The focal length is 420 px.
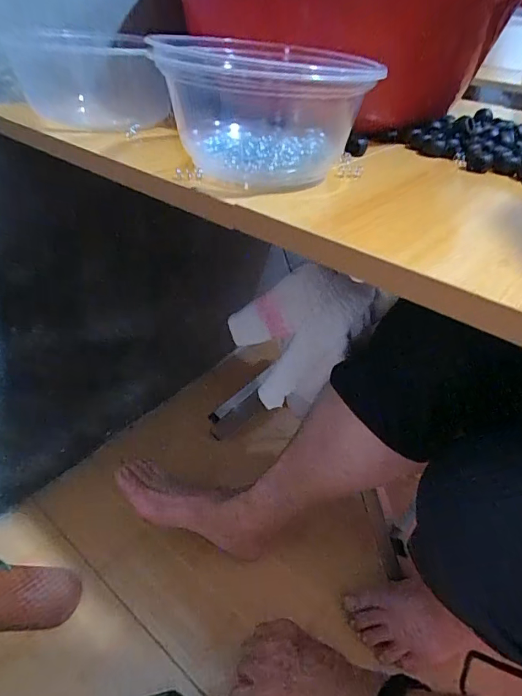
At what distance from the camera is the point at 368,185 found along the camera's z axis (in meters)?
0.284

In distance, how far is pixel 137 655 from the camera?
1.599 ft

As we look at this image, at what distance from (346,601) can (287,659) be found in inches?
5.96

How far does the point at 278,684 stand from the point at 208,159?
0.449m

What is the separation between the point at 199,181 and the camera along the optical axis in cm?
25.9

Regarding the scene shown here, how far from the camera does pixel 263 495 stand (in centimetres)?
50.5

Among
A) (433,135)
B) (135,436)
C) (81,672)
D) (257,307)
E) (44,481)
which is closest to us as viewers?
(433,135)

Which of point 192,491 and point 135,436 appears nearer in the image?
point 192,491

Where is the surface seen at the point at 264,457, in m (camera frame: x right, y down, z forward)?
(0.005, 0.187, 0.721)

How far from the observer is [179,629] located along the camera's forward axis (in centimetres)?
50.8

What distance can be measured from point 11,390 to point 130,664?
0.351 metres

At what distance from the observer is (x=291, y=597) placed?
53.5 centimetres

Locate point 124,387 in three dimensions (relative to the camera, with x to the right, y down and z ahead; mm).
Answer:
(-221, 65, 689)

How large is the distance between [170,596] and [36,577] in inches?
6.50

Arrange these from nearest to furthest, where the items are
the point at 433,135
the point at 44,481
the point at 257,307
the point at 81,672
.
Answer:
the point at 433,135, the point at 257,307, the point at 81,672, the point at 44,481

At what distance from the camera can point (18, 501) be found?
1.983ft

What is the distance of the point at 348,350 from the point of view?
417 millimetres

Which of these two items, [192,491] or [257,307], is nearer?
[257,307]

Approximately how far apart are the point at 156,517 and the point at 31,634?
0.616ft

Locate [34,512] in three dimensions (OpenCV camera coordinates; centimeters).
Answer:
(-32.7, 23.8, 61.2)

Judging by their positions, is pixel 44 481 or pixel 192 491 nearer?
pixel 192 491

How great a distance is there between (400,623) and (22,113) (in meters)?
0.657

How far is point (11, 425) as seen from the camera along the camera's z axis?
1.824 feet
